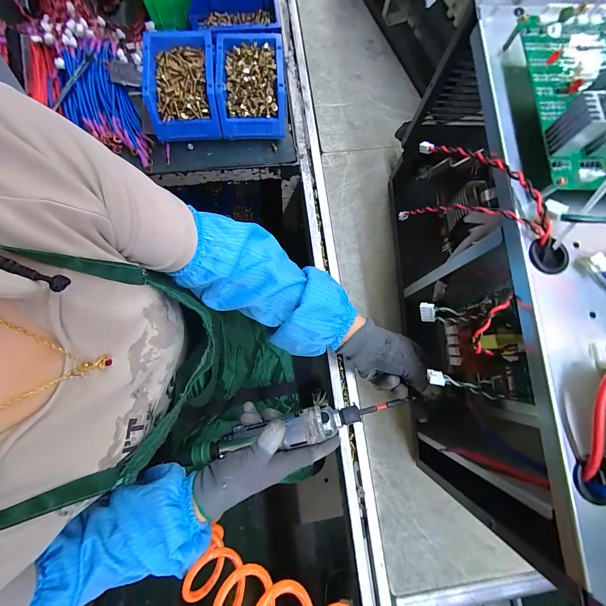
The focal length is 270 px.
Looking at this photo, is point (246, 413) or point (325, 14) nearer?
point (246, 413)

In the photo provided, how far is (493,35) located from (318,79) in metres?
0.357

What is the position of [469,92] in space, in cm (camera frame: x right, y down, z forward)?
(27.9, -35.3, 46.2)

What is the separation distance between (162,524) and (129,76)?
2.193ft

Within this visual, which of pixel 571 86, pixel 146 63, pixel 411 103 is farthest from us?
pixel 411 103

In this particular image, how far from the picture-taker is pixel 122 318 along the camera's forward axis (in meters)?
0.220

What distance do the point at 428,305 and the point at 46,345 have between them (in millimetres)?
328

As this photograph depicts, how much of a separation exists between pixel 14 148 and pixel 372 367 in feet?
1.195

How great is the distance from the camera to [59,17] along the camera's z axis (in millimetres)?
475

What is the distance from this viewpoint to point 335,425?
1.130 feet

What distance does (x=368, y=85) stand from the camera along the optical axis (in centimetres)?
54.5

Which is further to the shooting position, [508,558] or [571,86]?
[508,558]

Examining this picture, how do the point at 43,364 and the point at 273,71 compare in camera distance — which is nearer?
the point at 43,364

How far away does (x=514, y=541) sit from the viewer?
0.226 metres

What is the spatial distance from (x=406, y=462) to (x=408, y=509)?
0.061 meters

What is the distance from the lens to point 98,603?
36.21 inches

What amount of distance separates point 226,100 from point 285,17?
293 millimetres

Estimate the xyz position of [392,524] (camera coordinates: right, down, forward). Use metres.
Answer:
(0.127, 0.315, 0.390)

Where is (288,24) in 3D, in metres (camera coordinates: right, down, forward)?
(-0.029, -0.572, 0.563)

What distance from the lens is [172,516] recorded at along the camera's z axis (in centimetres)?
28.2

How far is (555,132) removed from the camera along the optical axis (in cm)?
20.3

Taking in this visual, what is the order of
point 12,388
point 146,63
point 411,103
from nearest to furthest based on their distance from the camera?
point 12,388, point 146,63, point 411,103

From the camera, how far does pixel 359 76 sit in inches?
21.78
